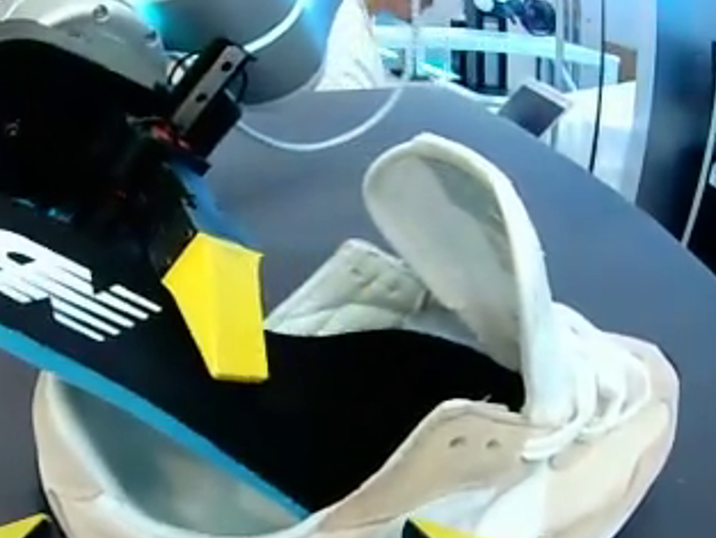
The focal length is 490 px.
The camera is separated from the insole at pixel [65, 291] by 0.099 metres.
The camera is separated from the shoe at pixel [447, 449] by 0.114 metres.
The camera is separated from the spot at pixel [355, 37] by 1.087 metres.
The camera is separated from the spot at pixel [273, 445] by 0.119 metres.
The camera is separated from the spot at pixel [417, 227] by 0.150 metres.
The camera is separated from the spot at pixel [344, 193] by 0.502 metres.
